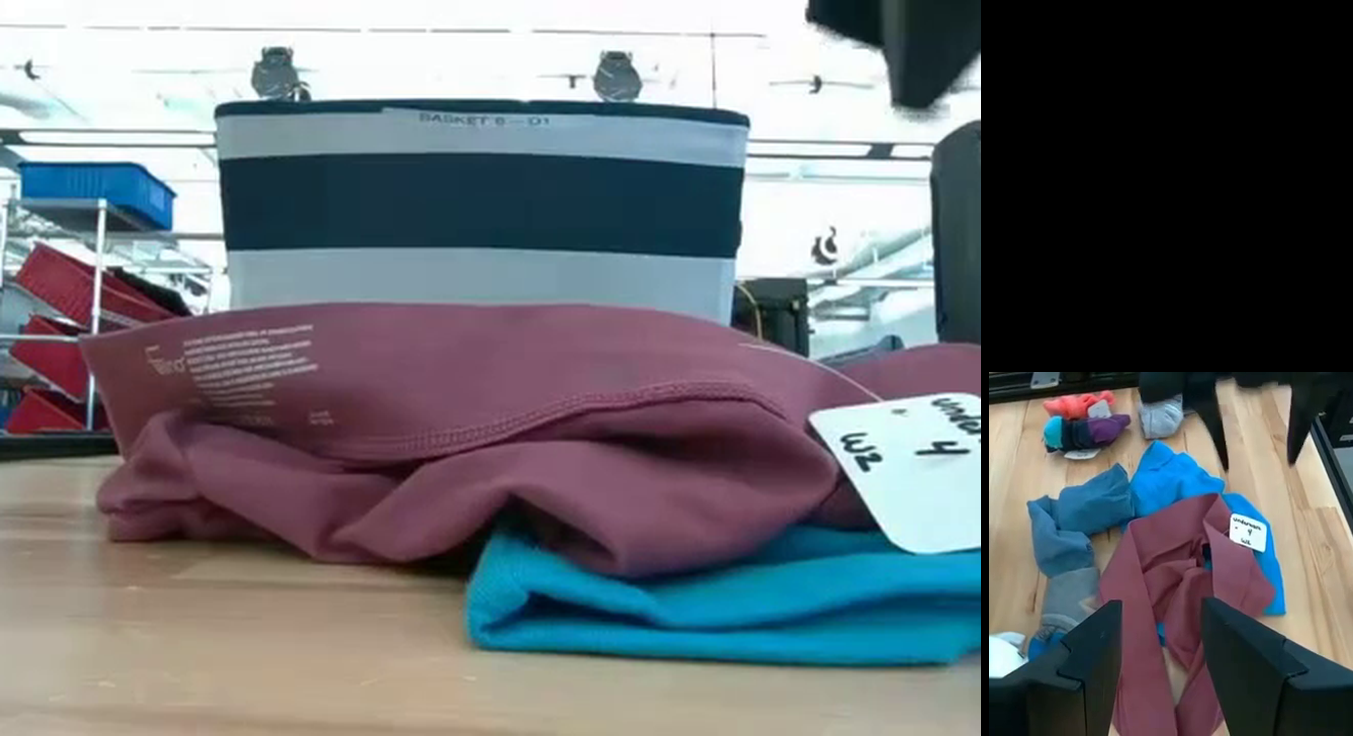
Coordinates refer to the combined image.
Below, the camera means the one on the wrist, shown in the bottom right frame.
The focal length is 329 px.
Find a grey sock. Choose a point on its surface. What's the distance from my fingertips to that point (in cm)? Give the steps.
Where the fingertips would meet: pixel (1166, 614), depth ≈ 11.0 cm
Grey sock: pixel (1160, 417), depth ≈ 50.0 cm
Forward = object depth − fingertip depth = 50.0 − 11.0 = 39.0 cm
Right of the fingertips ≈ 2.8 cm
Down from the fingertips ≈ -23.2 cm
Distance = √(forward² + right² + down²) = √(39.0² + 2.8² + (-23.2)²) = 45.5 cm
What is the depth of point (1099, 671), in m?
0.066
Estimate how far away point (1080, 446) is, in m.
0.495
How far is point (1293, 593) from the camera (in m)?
0.360
